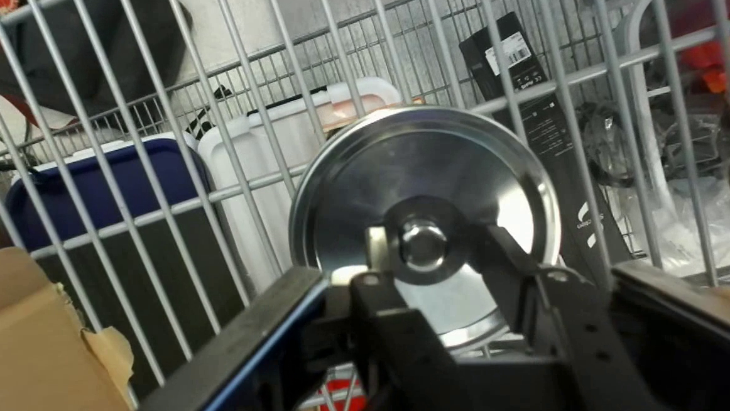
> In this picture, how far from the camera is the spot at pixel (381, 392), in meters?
Its depth is about 0.087 meters.
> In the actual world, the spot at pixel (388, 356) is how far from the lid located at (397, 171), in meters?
Straight line: 0.106 meters.
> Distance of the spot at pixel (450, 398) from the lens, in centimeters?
That's 7.3 centimeters.
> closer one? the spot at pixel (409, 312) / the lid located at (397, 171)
The spot at pixel (409, 312) is closest.
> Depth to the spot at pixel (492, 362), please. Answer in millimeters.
The camera is 96 millimeters from the spot at pixel (492, 362).
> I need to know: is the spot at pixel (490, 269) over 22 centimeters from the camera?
No.
